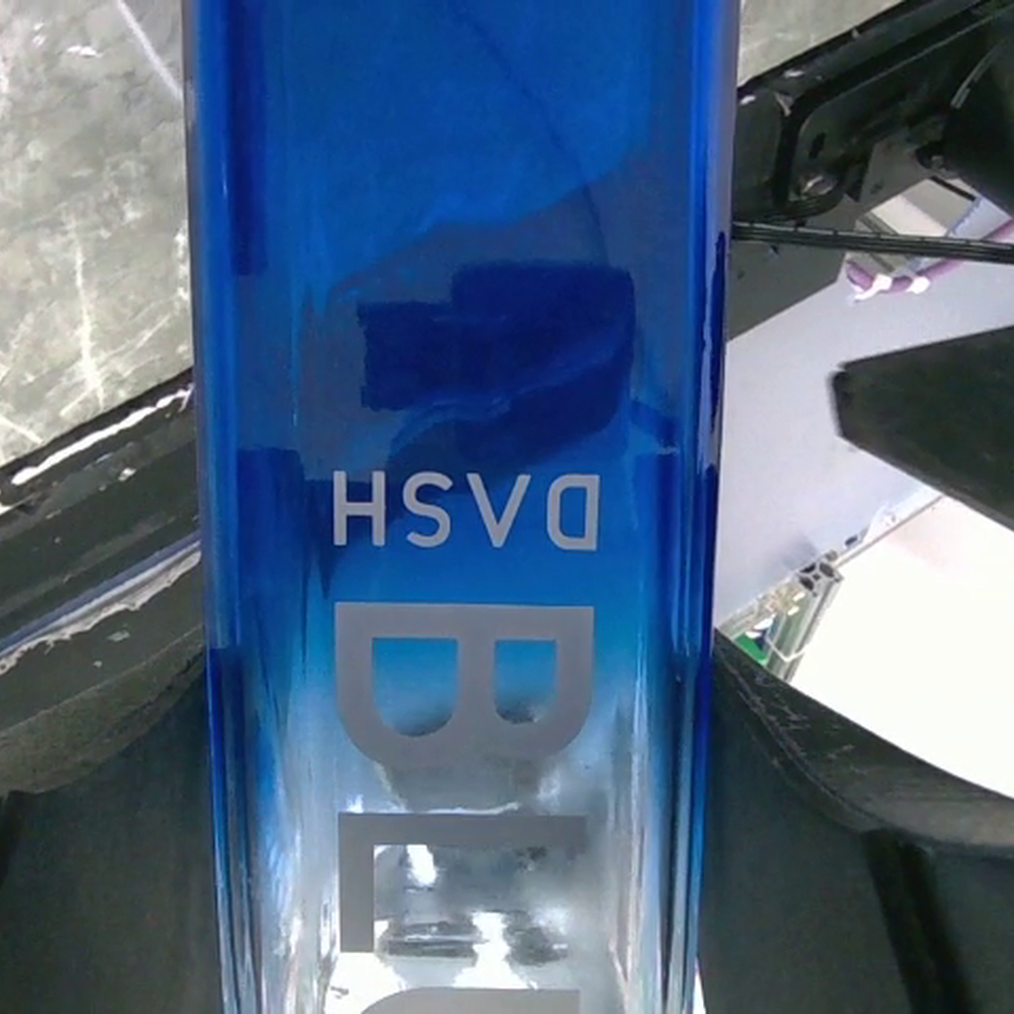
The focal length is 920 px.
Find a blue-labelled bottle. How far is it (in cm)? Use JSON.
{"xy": [459, 153], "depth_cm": 9.3}
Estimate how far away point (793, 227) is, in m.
0.351
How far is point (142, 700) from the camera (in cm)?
9.7
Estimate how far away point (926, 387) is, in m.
0.153
